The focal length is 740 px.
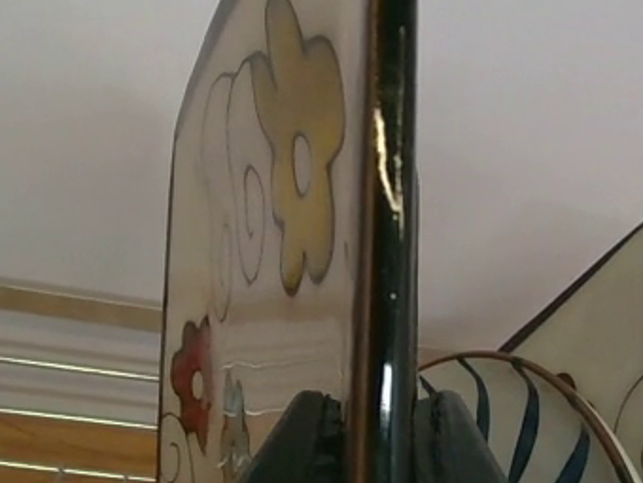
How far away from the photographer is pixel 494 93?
0.913ft

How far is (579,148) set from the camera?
0.293 metres

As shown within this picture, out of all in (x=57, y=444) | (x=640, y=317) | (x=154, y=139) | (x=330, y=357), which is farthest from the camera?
(x=57, y=444)

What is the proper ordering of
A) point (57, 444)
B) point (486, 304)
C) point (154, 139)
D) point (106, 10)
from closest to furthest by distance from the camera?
point (106, 10) < point (154, 139) < point (486, 304) < point (57, 444)

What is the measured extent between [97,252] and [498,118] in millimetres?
182

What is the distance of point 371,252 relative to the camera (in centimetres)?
7.7

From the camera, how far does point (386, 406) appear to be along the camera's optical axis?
0.244 feet

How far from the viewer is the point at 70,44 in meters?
0.271

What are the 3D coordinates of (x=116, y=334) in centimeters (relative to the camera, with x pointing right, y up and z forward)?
(-9.7, -4.3, 36.6)

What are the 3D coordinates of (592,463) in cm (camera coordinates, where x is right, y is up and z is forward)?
(7.3, -5.9, 20.0)

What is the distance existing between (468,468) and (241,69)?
3.89 inches

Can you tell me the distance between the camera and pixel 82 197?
1.035 feet

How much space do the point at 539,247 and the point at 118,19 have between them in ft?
0.651

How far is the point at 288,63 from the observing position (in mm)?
117

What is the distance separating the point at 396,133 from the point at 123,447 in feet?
1.168

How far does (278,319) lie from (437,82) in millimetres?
182

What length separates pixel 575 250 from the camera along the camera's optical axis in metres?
0.327

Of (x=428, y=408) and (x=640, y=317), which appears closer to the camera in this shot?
(x=428, y=408)

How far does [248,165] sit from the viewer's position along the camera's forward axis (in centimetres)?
14.1

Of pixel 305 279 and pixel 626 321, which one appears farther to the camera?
pixel 626 321

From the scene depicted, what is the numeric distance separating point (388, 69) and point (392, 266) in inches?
0.84

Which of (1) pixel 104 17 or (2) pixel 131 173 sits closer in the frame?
(1) pixel 104 17

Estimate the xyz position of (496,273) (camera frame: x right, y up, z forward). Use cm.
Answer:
(8.0, -1.4, 33.7)
